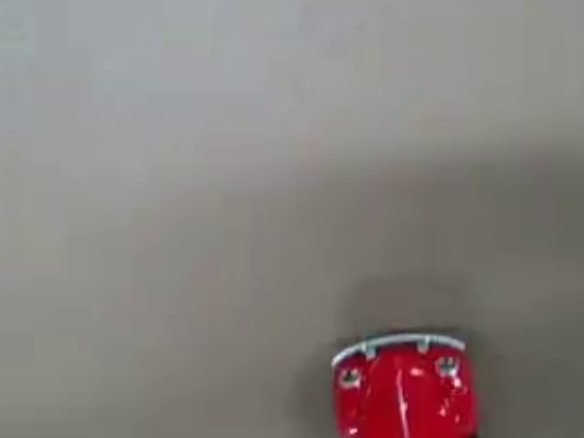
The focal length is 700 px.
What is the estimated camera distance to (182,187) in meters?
0.23

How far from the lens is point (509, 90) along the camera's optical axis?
21.6 cm

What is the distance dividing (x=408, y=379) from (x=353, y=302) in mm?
34

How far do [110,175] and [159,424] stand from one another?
0.09 m

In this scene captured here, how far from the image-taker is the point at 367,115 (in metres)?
0.22

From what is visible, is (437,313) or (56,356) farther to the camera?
(56,356)

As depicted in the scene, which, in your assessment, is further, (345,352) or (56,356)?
(56,356)

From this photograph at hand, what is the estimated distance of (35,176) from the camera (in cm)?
24.1

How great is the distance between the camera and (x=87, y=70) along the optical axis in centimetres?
23.2

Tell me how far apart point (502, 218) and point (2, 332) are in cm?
18.1

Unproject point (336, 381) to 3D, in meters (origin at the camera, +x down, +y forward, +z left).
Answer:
(0.053, 0.221, -0.014)

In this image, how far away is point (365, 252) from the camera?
23.1 centimetres

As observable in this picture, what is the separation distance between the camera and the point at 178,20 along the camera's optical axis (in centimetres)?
22.6

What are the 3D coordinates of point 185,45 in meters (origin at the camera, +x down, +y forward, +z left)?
(-0.054, 0.227, 0.034)

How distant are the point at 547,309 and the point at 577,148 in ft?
0.17

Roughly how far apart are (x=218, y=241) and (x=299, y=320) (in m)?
0.04

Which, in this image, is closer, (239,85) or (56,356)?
(239,85)

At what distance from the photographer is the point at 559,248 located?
222 millimetres

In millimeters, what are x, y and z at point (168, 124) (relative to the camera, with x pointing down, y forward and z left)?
(-30, 232, 40)

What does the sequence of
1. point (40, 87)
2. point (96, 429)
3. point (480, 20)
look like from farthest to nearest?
point (96, 429), point (40, 87), point (480, 20)

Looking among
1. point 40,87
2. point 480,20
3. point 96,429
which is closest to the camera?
point 480,20

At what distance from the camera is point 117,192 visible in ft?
0.78

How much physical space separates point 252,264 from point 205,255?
16mm
